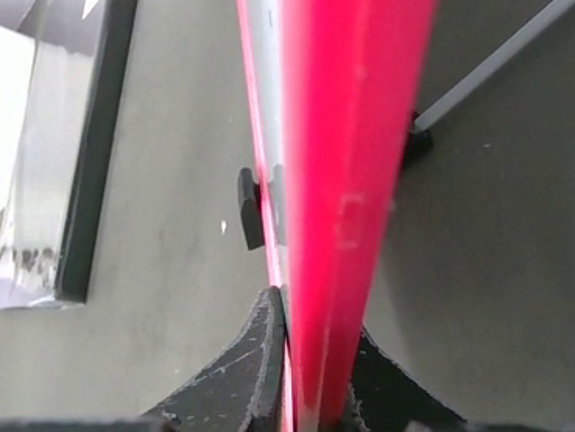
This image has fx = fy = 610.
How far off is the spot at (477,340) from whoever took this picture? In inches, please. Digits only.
6.4
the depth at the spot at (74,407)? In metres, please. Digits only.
0.371
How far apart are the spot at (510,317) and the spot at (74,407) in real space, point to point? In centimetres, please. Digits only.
29.8
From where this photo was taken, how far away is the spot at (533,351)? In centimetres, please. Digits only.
14.8
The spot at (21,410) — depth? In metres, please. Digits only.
0.446
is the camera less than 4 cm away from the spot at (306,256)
No.
